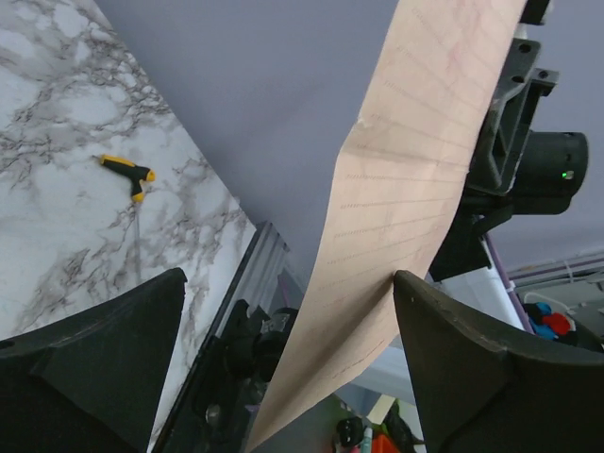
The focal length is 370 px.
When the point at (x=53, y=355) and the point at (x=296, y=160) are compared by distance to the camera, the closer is the point at (x=53, y=355).
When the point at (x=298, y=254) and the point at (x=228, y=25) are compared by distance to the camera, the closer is the point at (x=228, y=25).
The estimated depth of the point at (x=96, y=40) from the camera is 52 centimeters.
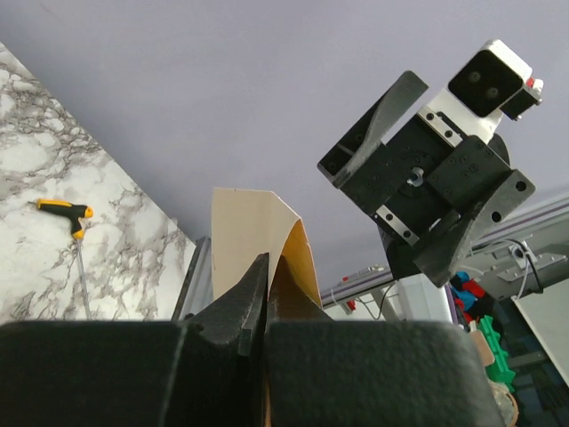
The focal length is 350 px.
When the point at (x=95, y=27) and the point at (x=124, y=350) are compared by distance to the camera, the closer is the point at (x=124, y=350).
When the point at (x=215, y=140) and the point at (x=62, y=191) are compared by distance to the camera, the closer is the point at (x=62, y=191).
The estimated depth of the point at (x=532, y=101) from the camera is 25 centimeters.
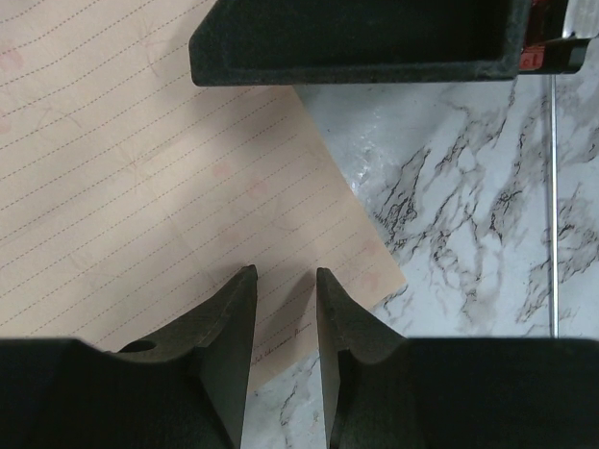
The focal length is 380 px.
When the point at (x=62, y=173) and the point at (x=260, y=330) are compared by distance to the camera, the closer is the point at (x=62, y=173).
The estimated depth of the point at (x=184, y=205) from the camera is 14 centimeters.
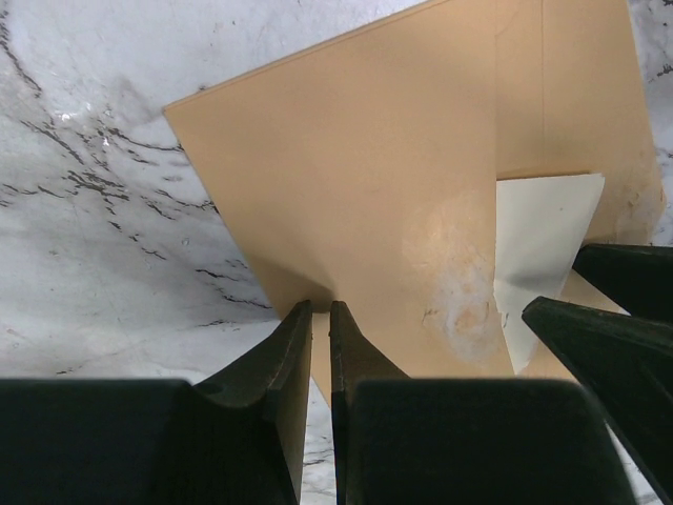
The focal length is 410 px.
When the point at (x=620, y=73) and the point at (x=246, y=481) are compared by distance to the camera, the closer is the point at (x=246, y=481).
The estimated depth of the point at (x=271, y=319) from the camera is 15 centimeters.
